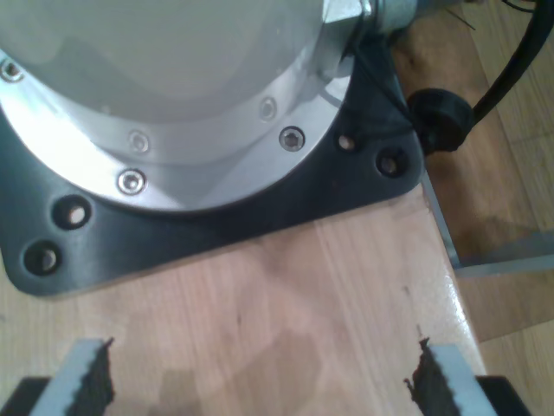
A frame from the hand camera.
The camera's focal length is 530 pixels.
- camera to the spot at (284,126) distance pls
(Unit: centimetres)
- 17.9 centimetres.
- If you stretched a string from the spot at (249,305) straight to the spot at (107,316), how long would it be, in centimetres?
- 4.8 centimetres.
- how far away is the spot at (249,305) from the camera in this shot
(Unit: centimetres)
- 18.5 centimetres.
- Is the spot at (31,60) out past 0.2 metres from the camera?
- No.
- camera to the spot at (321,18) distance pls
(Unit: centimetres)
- 13.8 centimetres.
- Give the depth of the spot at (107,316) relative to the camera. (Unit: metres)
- 0.180 metres.
